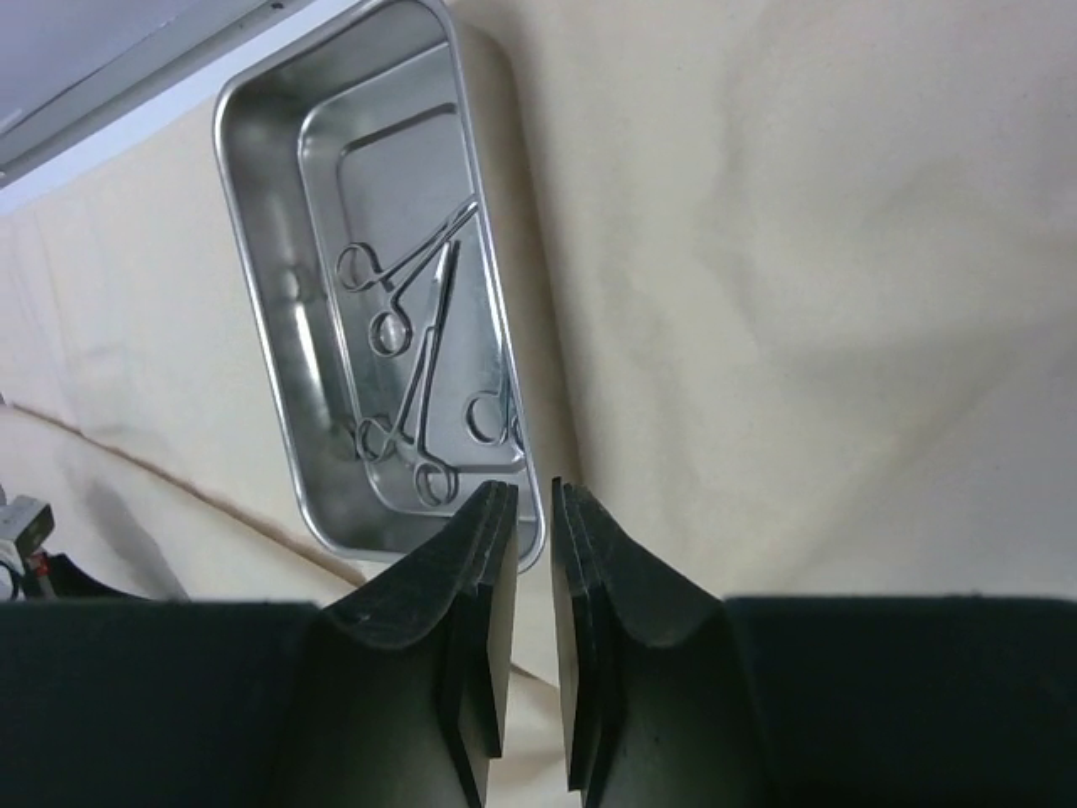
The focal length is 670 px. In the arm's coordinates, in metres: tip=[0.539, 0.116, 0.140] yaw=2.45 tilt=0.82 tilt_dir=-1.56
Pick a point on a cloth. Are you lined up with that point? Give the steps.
Cloth: at (808, 255)
Where the gripper would land if lowered straight down: (718, 375)
Gap right in the image ≈ 0.028 m
Gap up in the image ≈ 0.046 m
Image right, in the arm's axes = (cos(yaw), sin(yaw)) = (cos(2.45), sin(2.45)) = (-0.770, 0.638)
Image up, in the arm's axes = (-sin(yaw), cos(yaw)) = (-0.638, -0.770)
Move = gap right × image right + gap up × image up = 0.028 × (-0.770, 0.638) + 0.046 × (-0.638, -0.770) = (-0.051, -0.018) m
Goal = tip + move = (0.539, 0.116) + (-0.051, -0.018) = (0.488, 0.098) m
Distance to move = √((-0.051)² + (-0.018)²) = 0.054 m
Lined up (within 0.02 m)? 0.054 ≥ 0.02, so no
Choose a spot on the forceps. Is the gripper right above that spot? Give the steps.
Forceps: at (423, 329)
Where the gripper would land if lowered straight down: (718, 375)
Gap right in the image ≈ -0.148 m
Gap up in the image ≈ 0.005 m
Image right, in the arm's axes = (cos(yaw), sin(yaw)) = (cos(2.45), sin(2.45)) = (-0.770, 0.638)
Image up, in the arm's axes = (-sin(yaw), cos(yaw)) = (-0.638, -0.770)
Move = gap right × image right + gap up × image up = -0.148 × (-0.770, 0.638) + 0.005 × (-0.638, -0.770) = (0.111, -0.098) m
Goal = tip + move = (0.539, 0.116) + (0.111, -0.098) = (0.650, 0.018) m
Distance to move = √(0.111² + (-0.098)²) = 0.148 m
Lined up (within 0.02 m)? 0.148 ≥ 0.02, so no
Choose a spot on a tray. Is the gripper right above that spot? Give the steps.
Tray: at (254, 219)
Where the gripper would land if lowered straight down: (718, 375)
Gap right in the image ≈ -0.238 m
Gap up in the image ≈ 0.056 m
Image right, in the arm's axes = (cos(yaw), sin(yaw)) = (cos(2.45), sin(2.45)) = (-0.770, 0.638)
Image up, in the arm's axes = (-sin(yaw), cos(yaw)) = (-0.638, -0.770)
Move = gap right × image right + gap up × image up = -0.238 × (-0.770, 0.638) + 0.056 × (-0.638, -0.770) = (0.148, -0.195) m
Goal = tip + move = (0.539, 0.116) + (0.148, -0.195) = (0.687, -0.079) m
Distance to move = √(0.148² + (-0.195)²) = 0.245 m
Lined up (within 0.02 m)? 0.245 ≥ 0.02, so no
